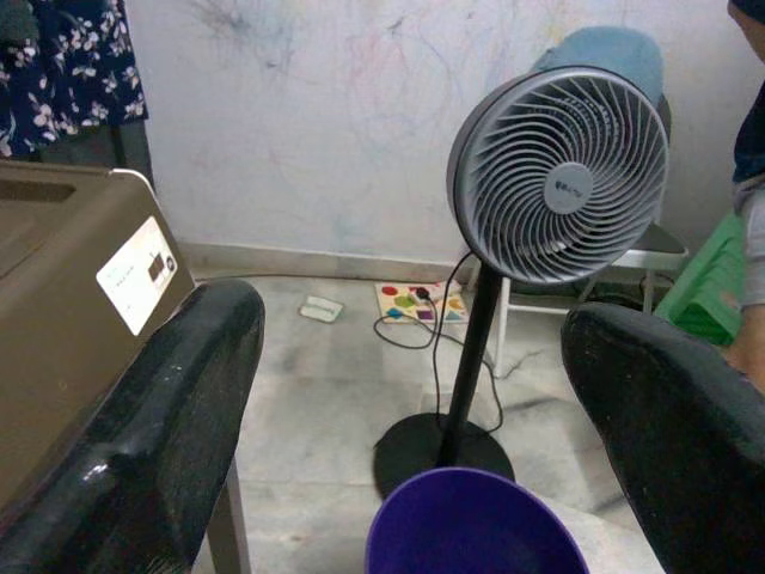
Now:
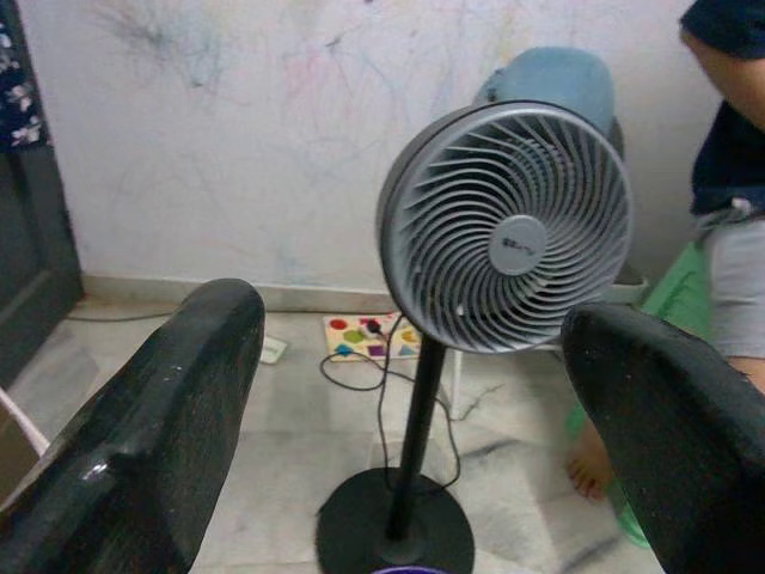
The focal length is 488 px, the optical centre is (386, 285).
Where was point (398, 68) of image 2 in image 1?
[454, 49]
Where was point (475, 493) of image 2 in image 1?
[515, 440]
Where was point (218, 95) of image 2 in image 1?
[289, 74]
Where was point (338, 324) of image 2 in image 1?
[389, 291]
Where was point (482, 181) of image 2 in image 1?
[540, 133]
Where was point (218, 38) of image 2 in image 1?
[291, 23]
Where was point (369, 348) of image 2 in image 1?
[419, 312]
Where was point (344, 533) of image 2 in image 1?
[399, 463]
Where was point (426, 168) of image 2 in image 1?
[494, 121]
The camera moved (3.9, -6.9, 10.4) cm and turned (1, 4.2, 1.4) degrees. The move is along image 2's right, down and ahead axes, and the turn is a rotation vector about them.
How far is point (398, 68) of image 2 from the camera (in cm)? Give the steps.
Same point in image 1: (454, 49)
Lens distortion: small
Corrected for the turn = (454, 49) rotated by (-1, -4.2, -1.4) degrees = (412, 60)
Parallax in x = 412 − 398 = 14 px
Pixels from centre = 412 − 386 = 26 px
Depth = (focal length × move right − pixels from centre × move ahead) / parallax = (488 × 3.9 − 26 × 10.4) / 14 = (1903.2 − 270.4) / 14 = 1632.8 / 14 = 116.6 cm
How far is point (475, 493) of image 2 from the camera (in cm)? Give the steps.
Same point in image 1: (515, 440)
Lens distortion: small
Corrected for the turn = (515, 440) rotated by (-1, -4.2, -1.4) degrees = (482, 444)
Parallax in y = 444 − 493 = -49 px
Pixels from centre = 444 − 285 = 159 px
Depth = (focal length × move down − pixels from centre × move ahead) / parallax = (488 × (-6.9) − 159 × 10.4) / (-49) = (-3367.2 − 1653.6) / (-49) = -5020.8 / (-49) = 102.5 cm
